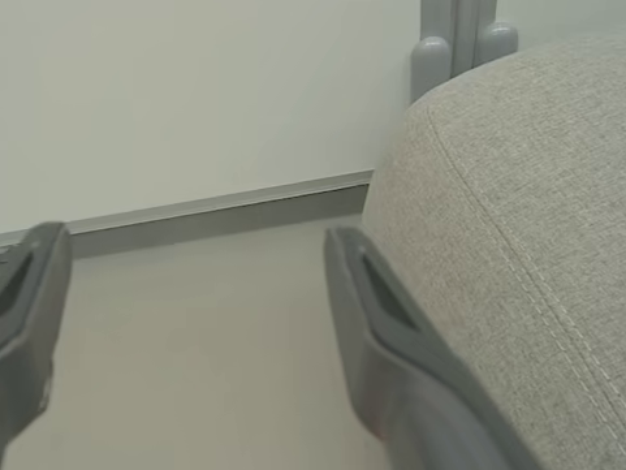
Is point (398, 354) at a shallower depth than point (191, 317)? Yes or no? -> yes
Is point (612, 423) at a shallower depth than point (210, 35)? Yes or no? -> yes
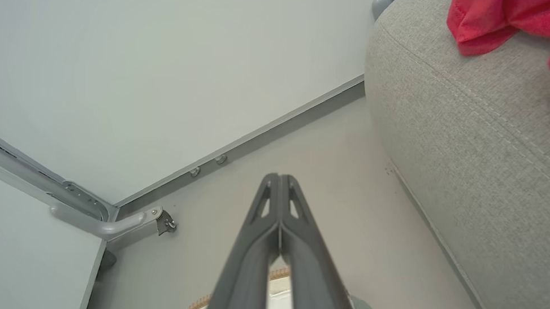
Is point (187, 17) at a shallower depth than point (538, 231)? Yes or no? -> no
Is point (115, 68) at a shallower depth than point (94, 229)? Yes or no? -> yes
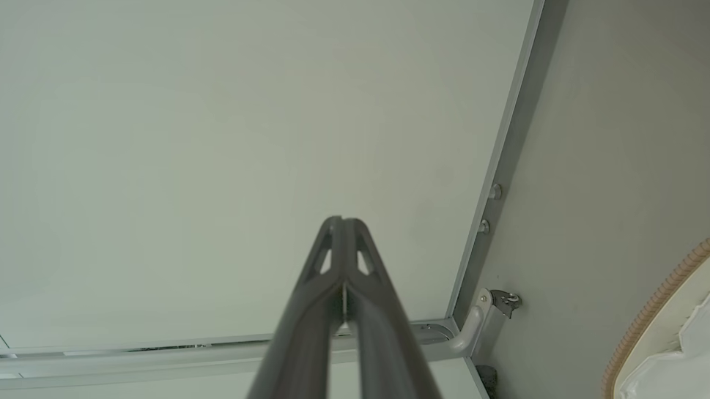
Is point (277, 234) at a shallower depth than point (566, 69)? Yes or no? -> no
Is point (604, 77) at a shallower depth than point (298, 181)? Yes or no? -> yes
